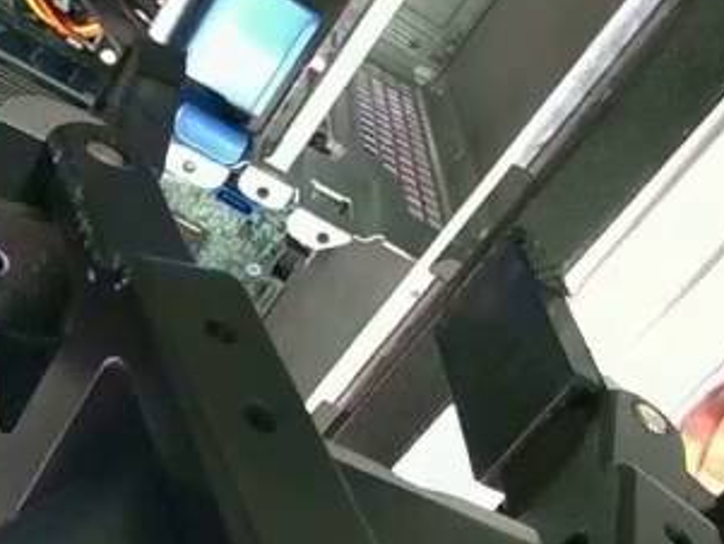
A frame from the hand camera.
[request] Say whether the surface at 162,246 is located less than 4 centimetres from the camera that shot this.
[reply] no
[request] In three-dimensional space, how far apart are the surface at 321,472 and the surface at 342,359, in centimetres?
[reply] 15.9 centimetres
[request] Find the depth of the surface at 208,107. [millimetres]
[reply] 211 millimetres
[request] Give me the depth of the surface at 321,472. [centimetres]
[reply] 7.5 centimetres
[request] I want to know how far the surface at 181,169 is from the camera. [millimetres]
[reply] 216 millimetres
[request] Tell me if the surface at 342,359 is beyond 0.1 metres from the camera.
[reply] yes
